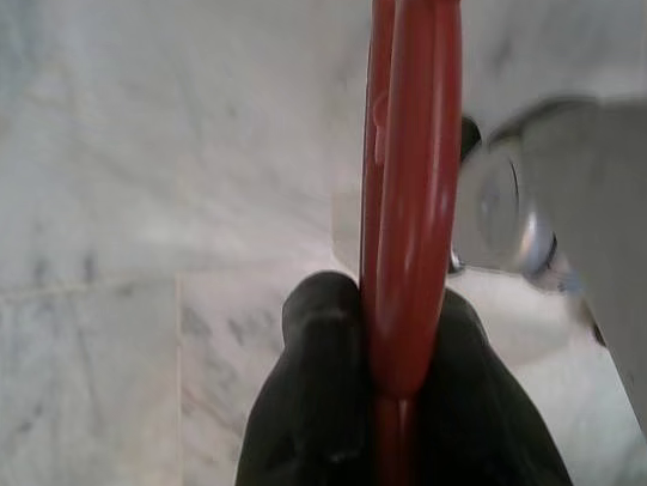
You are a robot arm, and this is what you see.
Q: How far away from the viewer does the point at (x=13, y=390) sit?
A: 67.1 cm
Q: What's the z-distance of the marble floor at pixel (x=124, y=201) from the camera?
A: 61.3 cm
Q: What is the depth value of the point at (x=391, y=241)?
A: 6.1 cm
